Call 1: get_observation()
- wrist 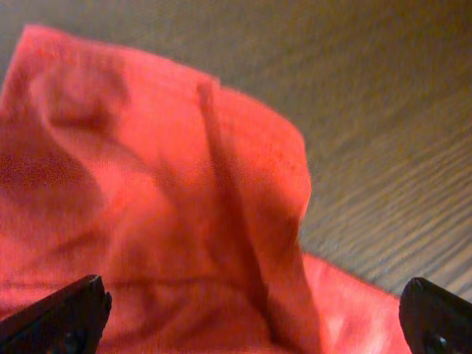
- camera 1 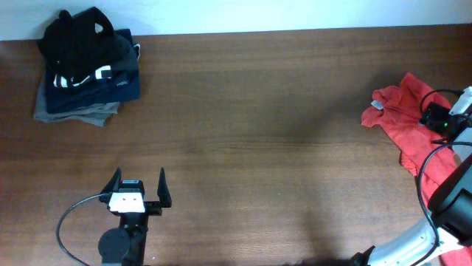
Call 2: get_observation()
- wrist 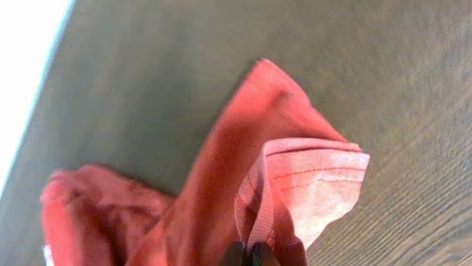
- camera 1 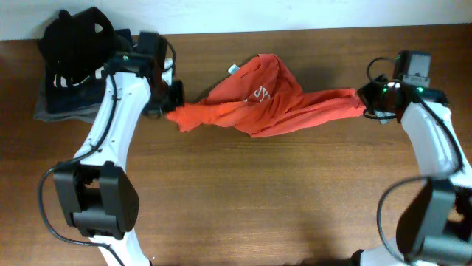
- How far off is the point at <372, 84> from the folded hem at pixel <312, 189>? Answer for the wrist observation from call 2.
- 80 mm
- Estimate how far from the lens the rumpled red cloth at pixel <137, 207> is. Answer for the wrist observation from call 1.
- 154 mm
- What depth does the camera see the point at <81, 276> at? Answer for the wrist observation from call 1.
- 147 mm
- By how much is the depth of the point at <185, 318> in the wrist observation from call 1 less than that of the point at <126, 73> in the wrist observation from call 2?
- 174 mm
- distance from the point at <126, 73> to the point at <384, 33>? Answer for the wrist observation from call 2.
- 238 mm
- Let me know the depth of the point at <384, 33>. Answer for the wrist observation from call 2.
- 194 mm
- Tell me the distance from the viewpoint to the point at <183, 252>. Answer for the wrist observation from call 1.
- 148 mm
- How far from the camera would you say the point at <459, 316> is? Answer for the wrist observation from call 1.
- 67 mm
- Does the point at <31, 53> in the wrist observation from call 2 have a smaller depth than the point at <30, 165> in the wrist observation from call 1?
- no
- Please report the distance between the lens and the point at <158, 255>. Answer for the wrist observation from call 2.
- 295 mm
